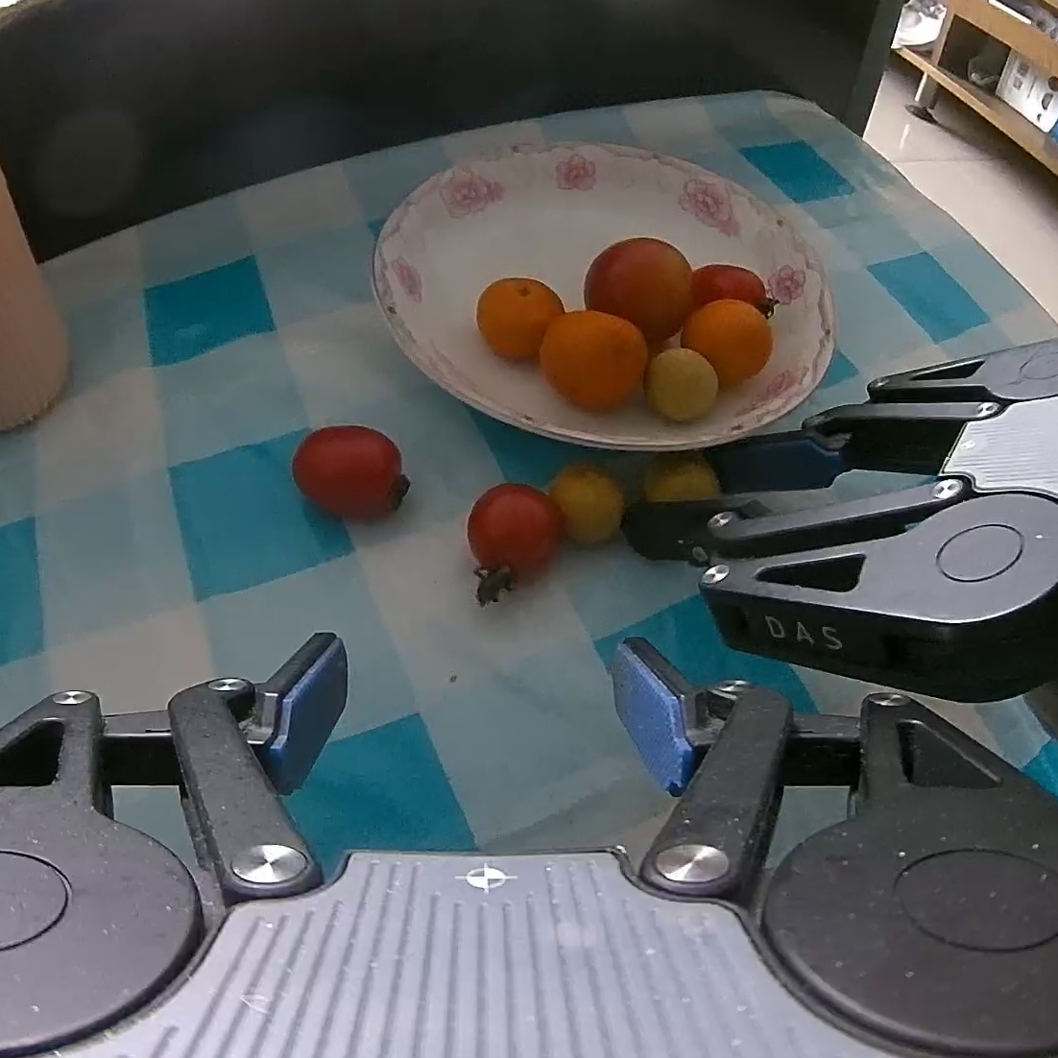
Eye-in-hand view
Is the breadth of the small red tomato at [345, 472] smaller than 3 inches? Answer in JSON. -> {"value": true}
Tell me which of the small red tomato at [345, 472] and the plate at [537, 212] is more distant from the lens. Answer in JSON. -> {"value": "plate"}
